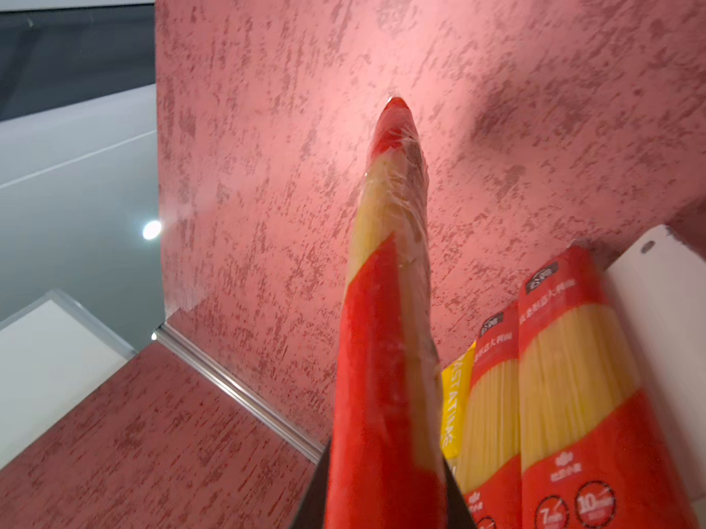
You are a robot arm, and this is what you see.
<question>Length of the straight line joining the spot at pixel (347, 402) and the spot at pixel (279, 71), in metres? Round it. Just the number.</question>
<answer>0.42</answer>
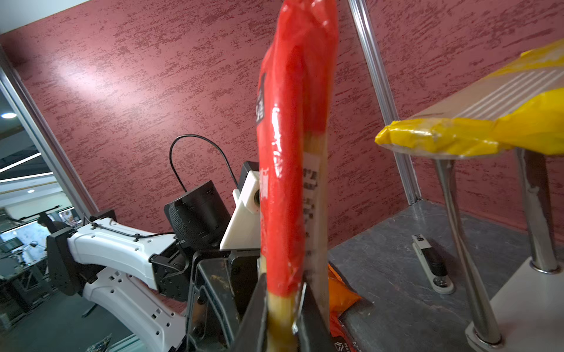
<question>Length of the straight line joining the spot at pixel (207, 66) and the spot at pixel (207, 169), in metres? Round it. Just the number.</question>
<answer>0.30</answer>
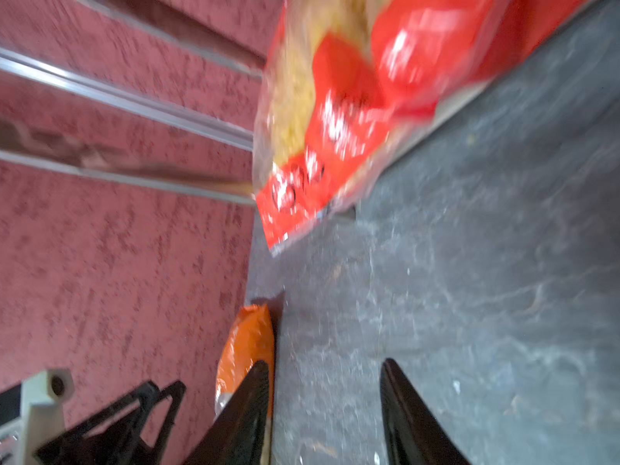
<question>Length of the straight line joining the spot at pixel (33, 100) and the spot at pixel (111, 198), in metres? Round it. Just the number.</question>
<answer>0.23</answer>
